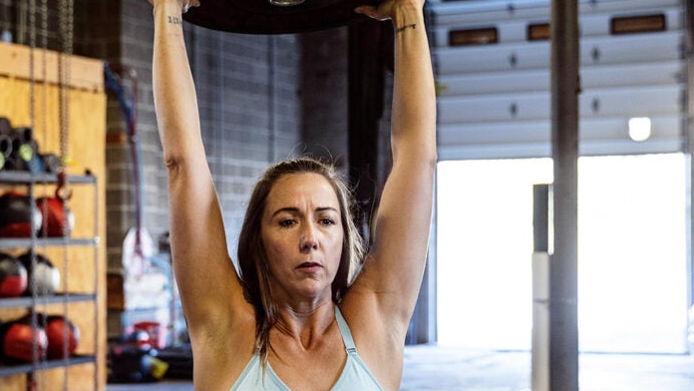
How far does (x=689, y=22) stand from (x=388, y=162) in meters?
3.42

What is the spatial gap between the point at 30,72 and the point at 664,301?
941 cm

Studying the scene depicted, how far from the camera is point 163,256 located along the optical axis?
11183 millimetres

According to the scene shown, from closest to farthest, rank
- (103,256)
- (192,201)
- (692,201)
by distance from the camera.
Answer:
(192,201) → (103,256) → (692,201)

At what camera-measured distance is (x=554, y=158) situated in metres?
5.51

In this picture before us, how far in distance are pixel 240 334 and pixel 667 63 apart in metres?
11.6

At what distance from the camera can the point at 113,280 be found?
1082 cm

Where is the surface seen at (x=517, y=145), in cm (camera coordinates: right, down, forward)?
(189, -56, 1354)

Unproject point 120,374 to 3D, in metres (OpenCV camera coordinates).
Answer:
(-1.89, 1.49, 9.96)

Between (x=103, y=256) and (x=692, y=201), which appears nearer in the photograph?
(x=103, y=256)

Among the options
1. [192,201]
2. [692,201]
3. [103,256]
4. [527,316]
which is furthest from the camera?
[527,316]

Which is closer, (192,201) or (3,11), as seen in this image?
(192,201)

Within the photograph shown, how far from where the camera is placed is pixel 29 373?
812 cm

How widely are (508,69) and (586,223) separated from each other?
1.95 m

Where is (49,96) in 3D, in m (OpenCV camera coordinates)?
(-2.06, -0.69, 8.34)

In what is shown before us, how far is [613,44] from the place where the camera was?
13.0 metres

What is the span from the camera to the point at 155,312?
36.3 feet

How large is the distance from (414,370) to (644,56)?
438 centimetres

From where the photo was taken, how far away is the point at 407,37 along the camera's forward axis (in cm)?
201

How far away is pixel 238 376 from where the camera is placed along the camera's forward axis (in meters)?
1.76

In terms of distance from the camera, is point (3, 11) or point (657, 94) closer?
point (3, 11)

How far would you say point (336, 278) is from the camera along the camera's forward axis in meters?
1.96

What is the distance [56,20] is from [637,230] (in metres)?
6.49
